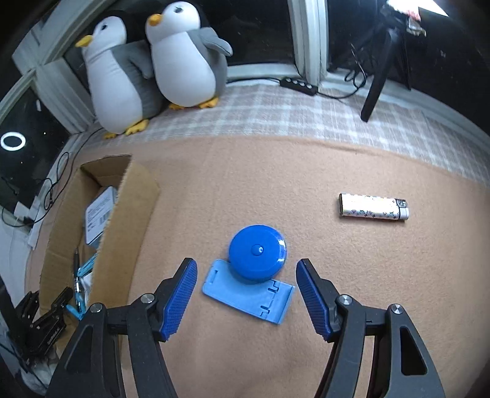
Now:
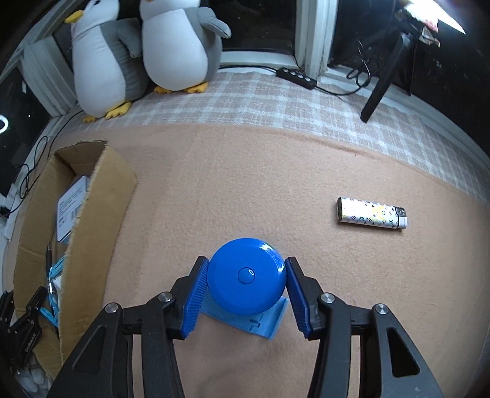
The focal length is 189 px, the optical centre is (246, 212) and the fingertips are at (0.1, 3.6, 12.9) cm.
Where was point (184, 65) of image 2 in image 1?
[194, 83]
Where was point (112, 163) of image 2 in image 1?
[137, 174]
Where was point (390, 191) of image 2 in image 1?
[391, 185]
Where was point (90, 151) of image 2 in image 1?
[115, 164]
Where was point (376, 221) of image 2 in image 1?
[377, 213]
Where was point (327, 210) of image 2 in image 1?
[329, 206]
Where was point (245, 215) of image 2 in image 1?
[255, 214]
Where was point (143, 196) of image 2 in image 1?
[166, 202]
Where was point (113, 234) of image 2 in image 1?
[140, 235]
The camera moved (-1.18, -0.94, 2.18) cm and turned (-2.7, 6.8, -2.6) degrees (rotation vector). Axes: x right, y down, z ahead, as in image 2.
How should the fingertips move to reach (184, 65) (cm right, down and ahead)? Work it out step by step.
Match in image 1: (194, 83)
Lens distortion: too large to triangulate
Depth by eye ~ 19.6 cm
Right of the camera ~ -8.7 cm
Down from the camera ~ -20.8 cm
From the fingertips = (right, down, depth) - fingertips = (-8.7, -20.8, 19.6) - (0.1, 3.6, 12.9) = (-8.8, -24.4, 6.7) cm
Would the fingertips close on that exact spot? no
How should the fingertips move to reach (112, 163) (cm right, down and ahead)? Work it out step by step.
Match in image 1: (137, 174)
Lens distortion: too large to triangulate
Depth by eye ~ 13.5 cm
Right of the camera ~ -12.1 cm
Down from the camera ~ -4.4 cm
From the fingertips = (right, down, depth) - fingertips = (-12.1, -4.4, 13.5) - (0.1, 3.6, 12.9) = (-12.2, -8.0, 0.6) cm
Would the fingertips close on that exact spot? no
